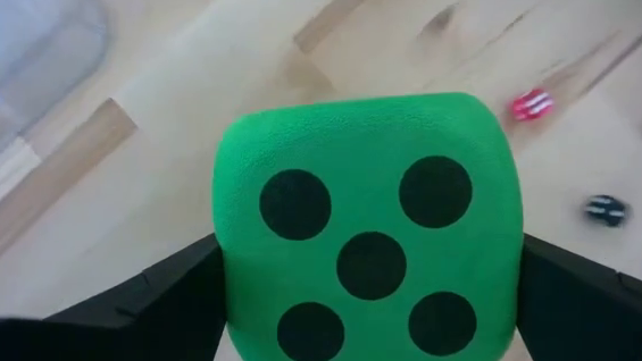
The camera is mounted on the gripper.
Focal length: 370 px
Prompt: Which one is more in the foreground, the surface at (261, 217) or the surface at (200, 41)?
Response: the surface at (261, 217)

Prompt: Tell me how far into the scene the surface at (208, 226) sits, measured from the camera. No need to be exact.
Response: about 21 cm

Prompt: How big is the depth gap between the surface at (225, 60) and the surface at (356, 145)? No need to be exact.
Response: about 12 cm

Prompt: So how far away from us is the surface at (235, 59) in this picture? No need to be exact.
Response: about 20 cm

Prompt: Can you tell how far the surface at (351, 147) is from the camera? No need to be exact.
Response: about 8 cm

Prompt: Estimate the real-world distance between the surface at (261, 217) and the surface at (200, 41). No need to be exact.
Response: about 15 cm

